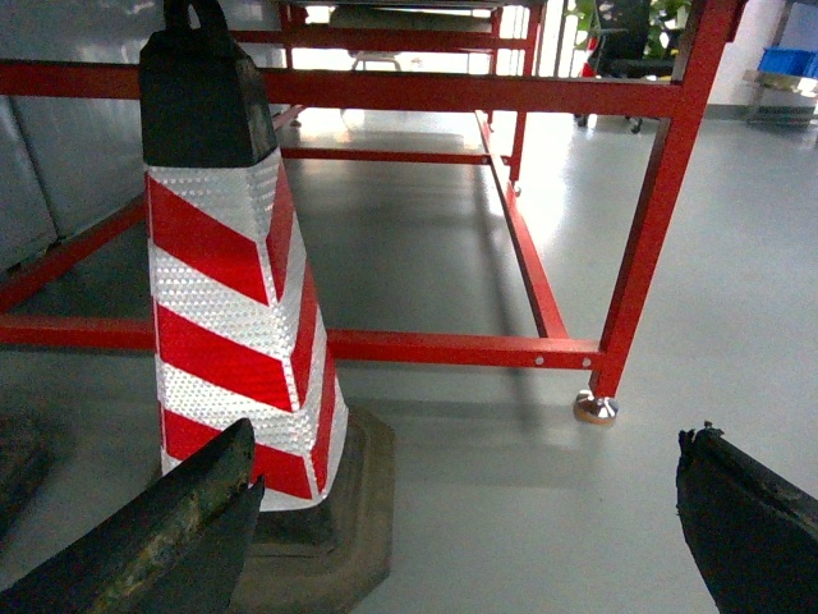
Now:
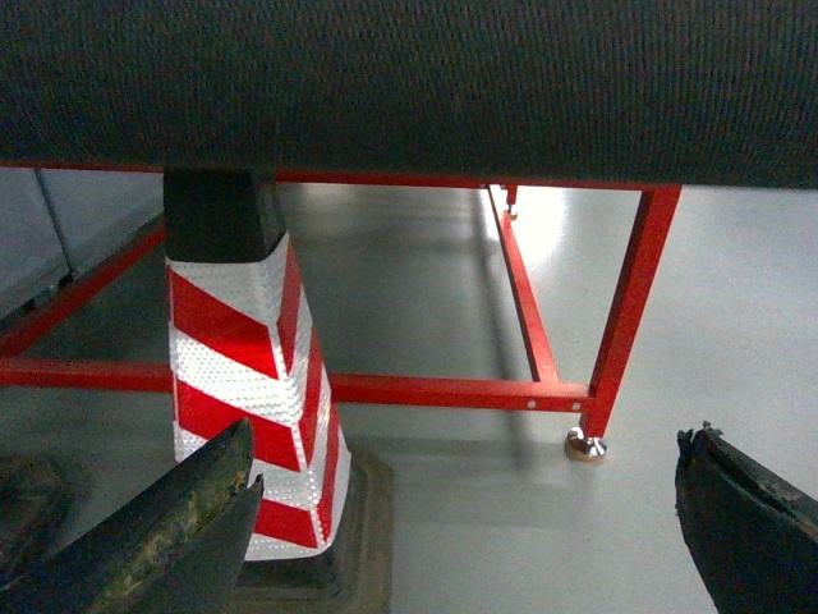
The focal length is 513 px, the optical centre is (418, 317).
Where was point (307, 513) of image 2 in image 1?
[300, 459]
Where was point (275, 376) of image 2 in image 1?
[264, 301]
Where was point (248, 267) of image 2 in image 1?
[234, 174]
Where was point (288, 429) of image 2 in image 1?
[278, 362]
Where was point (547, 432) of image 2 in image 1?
[556, 395]
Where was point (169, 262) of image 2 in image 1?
[147, 169]
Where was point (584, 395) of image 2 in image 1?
[595, 351]
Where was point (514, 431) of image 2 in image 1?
[521, 394]
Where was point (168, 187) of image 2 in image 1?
[144, 78]
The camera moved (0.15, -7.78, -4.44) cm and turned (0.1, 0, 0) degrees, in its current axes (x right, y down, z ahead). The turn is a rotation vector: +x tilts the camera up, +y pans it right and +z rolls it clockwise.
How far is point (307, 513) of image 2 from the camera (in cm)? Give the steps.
Same point in image 1: (300, 459)
Lens distortion: small
With the camera's turn undone = (300, 459) rotated by (-0.1, 0, 0) degrees = (300, 460)
Disparity in y = 460 - 513 = -53 px
Pixels from centre = 460 - 317 = 143 px
Depth = (focal length × move down - pixels from centre × move ahead) / disparity = (513 × (-7.78) - 143 × (-4.44)) / (-53) = (-3991.14 - (-634.92)) / (-53) = -3356.22 / (-53) = 63.3 cm
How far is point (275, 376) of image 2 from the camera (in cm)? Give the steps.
Same point in image 1: (264, 301)
Lens distortion: small
With the camera's turn undone = (264, 301) rotated by (-0.1, 0, 0) degrees = (264, 302)
Disparity in y = 302 - 376 = -74 px
Pixels from centre = 302 - 317 = -15 px
Depth = (focal length × move down - pixels from centre × move ahead) / disparity = (513 × (-7.78) - (-15) × (-4.44)) / (-74) = (-3991.14 - 66.6) / (-74) = -4057.74 / (-74) = 54.8 cm
